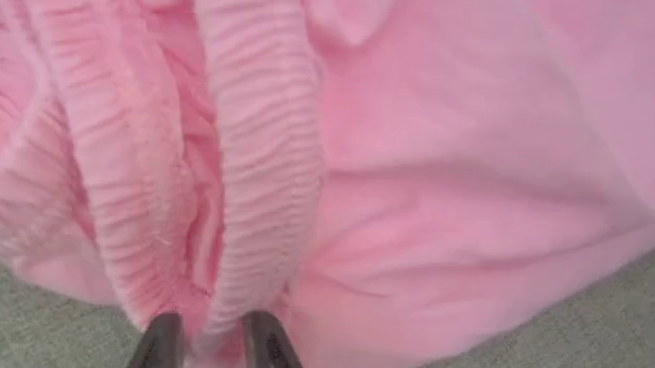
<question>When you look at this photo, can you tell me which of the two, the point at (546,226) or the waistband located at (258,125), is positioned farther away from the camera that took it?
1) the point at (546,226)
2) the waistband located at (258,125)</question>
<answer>1</answer>
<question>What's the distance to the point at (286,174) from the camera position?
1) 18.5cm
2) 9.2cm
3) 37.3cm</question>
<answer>2</answer>
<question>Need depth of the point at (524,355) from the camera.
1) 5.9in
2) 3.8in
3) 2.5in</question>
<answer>1</answer>
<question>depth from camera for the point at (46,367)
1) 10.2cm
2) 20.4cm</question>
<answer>1</answer>
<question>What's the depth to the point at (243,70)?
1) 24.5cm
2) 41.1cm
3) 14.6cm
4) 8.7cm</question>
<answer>4</answer>
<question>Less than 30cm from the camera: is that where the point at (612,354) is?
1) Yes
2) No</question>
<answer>1</answer>
